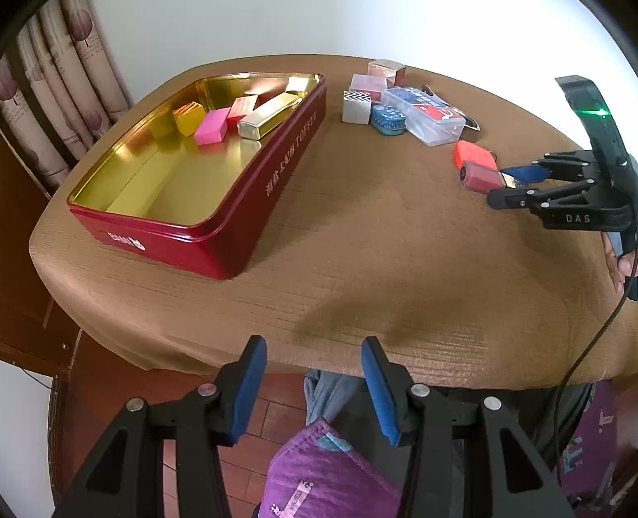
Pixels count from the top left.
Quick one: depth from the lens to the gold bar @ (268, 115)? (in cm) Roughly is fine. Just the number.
22

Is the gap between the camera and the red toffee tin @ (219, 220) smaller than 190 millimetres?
yes

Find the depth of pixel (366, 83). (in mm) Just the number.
256

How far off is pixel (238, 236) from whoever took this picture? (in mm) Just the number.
136

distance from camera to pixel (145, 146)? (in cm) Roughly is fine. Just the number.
21

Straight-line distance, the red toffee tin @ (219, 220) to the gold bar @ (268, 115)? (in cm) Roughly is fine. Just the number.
17

